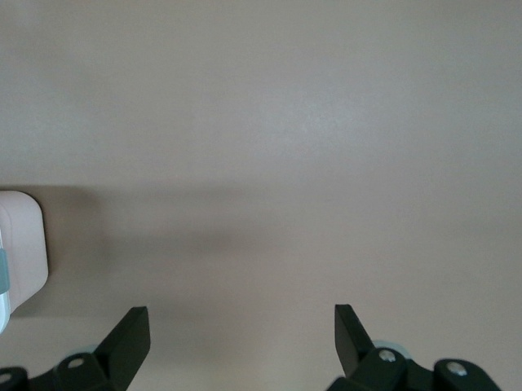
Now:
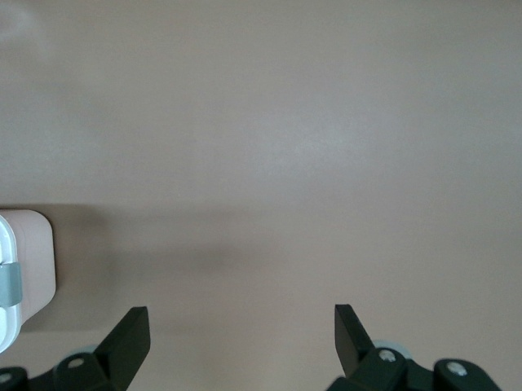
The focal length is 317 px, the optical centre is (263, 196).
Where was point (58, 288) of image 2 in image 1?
[50, 273]
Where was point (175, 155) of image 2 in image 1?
[172, 133]
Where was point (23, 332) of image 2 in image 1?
[15, 318]
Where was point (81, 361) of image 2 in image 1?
on the gripper
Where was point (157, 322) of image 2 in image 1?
[154, 307]
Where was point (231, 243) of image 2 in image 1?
[232, 226]
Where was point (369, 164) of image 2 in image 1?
[380, 144]
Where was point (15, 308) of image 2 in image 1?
[3, 296]
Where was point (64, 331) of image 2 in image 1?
[59, 316]
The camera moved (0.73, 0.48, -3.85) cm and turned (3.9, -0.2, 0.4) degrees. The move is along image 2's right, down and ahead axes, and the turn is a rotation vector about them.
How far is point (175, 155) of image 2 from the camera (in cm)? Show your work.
Same point in image 1: (172, 133)
Lens distortion: small
Corrected for the turn = (172, 133) rotated by (-3.9, 0.2, -0.4) degrees = (174, 156)
Disparity in x = 174 - 175 = -1 px, too small to triangulate
Depth by eye ≈ 60.8 cm
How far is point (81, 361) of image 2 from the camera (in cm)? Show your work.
Same point in image 1: it moves with the camera, so can't triangulate
Depth by eye ≈ 10.5 cm
